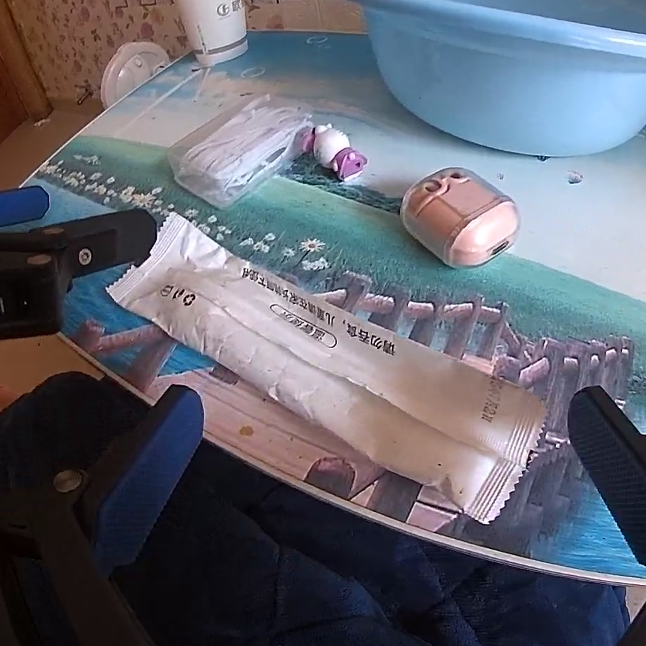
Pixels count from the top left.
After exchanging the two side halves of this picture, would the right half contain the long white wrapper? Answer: no
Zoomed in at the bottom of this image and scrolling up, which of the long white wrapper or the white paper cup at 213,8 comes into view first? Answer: the long white wrapper
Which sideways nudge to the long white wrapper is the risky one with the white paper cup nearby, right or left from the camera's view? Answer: left
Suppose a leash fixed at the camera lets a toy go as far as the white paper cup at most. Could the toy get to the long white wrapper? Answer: yes
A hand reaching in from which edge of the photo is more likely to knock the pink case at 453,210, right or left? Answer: right
